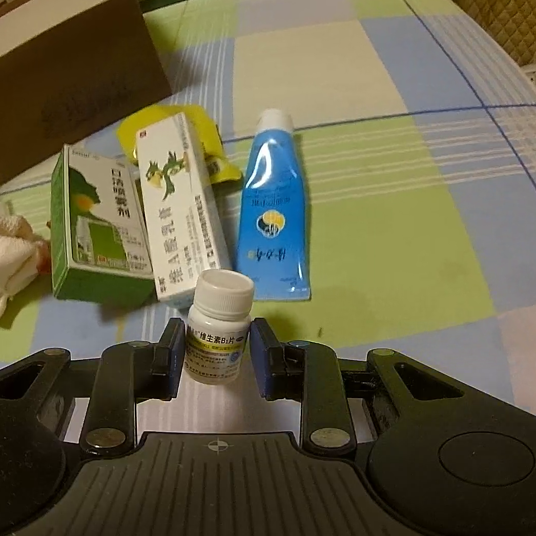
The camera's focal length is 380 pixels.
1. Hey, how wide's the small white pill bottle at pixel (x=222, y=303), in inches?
0.9
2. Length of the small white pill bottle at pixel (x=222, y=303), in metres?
0.044
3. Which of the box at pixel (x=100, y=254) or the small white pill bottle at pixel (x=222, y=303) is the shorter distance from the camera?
small white pill bottle
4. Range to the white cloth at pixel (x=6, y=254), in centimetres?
22.3
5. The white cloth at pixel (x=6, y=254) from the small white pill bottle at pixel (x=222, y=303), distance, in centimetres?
16.7
